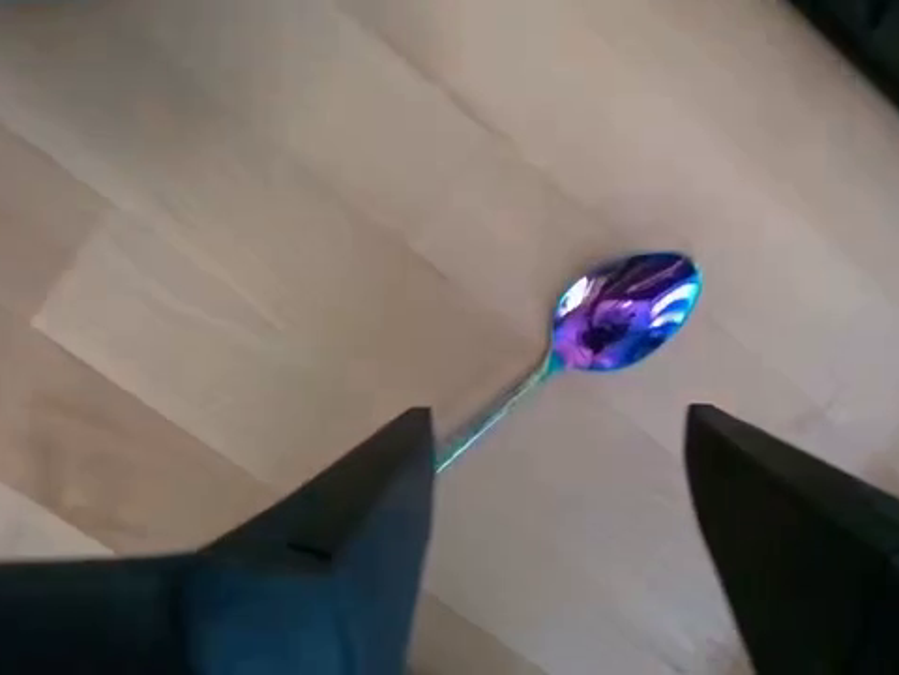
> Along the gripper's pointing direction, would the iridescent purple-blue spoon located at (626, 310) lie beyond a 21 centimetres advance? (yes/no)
no
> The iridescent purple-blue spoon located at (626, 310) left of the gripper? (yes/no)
no
